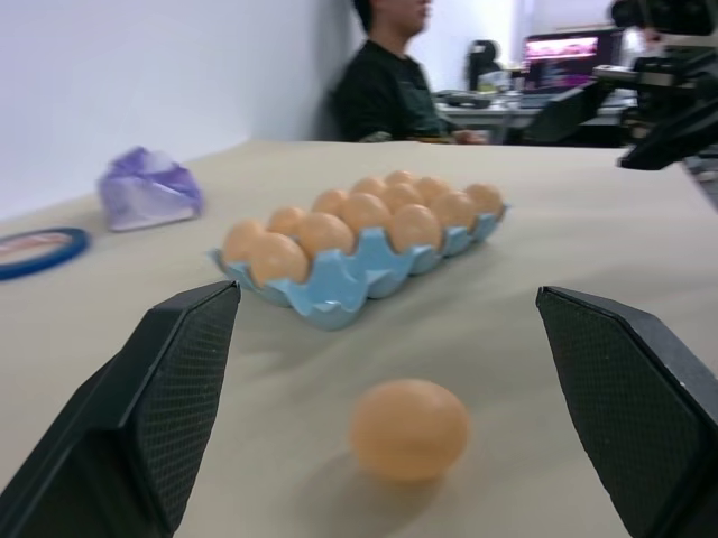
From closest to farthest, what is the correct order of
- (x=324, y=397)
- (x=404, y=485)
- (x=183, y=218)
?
(x=404, y=485) → (x=324, y=397) → (x=183, y=218)

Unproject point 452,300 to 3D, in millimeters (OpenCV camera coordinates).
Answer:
(63, 20, 294)

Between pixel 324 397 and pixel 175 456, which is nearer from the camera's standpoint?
pixel 175 456

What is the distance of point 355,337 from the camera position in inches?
10.23

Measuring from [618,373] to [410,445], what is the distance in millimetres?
102

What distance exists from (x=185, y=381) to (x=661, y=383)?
2.85 inches

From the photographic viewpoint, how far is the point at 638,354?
68 mm

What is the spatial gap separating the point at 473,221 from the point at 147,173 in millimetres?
358

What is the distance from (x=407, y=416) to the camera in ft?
0.53

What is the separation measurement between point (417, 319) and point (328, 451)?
4.56 inches

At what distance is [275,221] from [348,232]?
60mm

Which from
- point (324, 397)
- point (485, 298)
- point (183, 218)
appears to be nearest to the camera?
point (324, 397)

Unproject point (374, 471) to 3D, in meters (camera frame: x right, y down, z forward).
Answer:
(0.006, 0.077, 0.168)

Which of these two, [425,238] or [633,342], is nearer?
[633,342]

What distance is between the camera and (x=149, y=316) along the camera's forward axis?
76mm

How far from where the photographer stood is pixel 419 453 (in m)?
0.16

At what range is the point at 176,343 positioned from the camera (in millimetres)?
70

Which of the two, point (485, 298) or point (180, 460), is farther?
point (485, 298)

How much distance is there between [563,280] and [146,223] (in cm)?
43.1

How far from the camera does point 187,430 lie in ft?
0.24

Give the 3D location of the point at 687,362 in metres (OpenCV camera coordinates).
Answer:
(0.049, 0.014, 0.065)

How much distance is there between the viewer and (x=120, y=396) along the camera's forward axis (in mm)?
60

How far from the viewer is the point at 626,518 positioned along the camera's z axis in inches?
2.73
